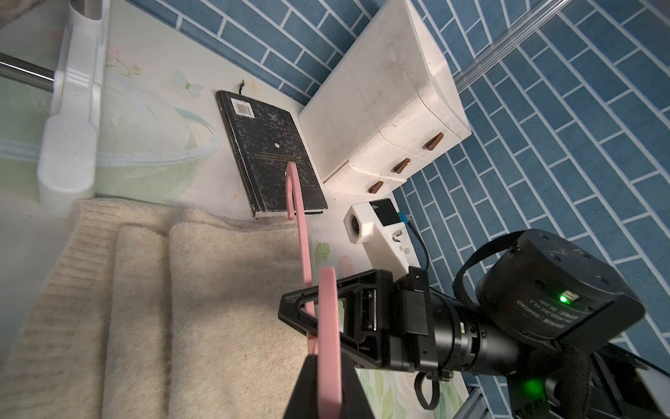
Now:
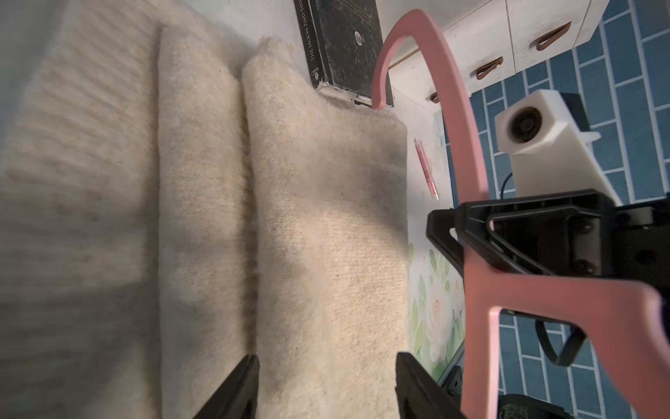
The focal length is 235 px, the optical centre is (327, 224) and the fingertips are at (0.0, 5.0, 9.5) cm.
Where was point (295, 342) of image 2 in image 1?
[190, 412]
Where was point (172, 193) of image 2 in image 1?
[116, 321]
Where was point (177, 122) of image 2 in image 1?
[122, 279]
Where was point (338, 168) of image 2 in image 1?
[244, 274]
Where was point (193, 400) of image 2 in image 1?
out of view
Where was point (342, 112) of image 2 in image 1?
[249, 234]
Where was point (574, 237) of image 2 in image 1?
[368, 303]
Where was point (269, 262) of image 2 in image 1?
[175, 356]
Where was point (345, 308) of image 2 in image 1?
[255, 381]
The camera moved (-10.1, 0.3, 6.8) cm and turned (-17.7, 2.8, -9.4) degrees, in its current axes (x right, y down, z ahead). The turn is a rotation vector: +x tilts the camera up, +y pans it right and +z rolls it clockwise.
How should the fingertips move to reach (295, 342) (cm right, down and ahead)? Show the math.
Same point in image 1: (190, 412)
Lens distortion: small
With the camera's turn undone = (190, 412) rotated by (17.7, -2.8, 9.4) degrees = (177, 297)
Shift in x = 177 - 295 = -118 px
Pixels from centre = 177 - 327 = -150 px
Depth = (focal length * move right - pixels from centre * move ahead) / shift = (235 * (-10.1) - (-150) * 6.8) / (-118) = (-2373.5 - (-1020)) / (-118) = -1353.5 / (-118) = 11.5 cm
Right of the camera ≈ -1.5 cm
Down from the camera ≈ 5.4 cm
Offset = (right, down, depth) - fingertips = (-1.5, 5.4, 11.5) - (0.0, 5.0, 9.5) = (-1.5, 0.4, 2.0) cm
Would the fingertips close on that exact spot? no
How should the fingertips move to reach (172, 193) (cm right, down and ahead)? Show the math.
Same point in image 1: (116, 321)
Lens distortion: small
With the camera's turn undone = (116, 321) rotated by (17.7, -2.8, 9.4) degrees = (100, 211)
Shift in x = 100 - 172 = -72 px
Pixels from centre = 100 - 327 = -227 px
Depth = (focal length * move right - pixels from centre * move ahead) / shift = (235 * (-10.1) - (-227) * 6.8) / (-72) = (-2373.5 - (-1543.6)) / (-72) = -829.9 / (-72) = 11.5 cm
Right of the camera = (x - centre x) * depth / focal length = (172 - 327) * 11.5 / 235 = -7.6 cm
Down from the camera = (y - centre y) * depth / focal length = (193 - 224) * 11.5 / 235 = -1.5 cm
Offset = (right, down, depth) - fingertips = (-7.6, -1.5, 11.5) - (0.0, 5.0, 9.5) = (-7.6, -6.5, 2.0) cm
Would the fingertips close on that exact spot? no
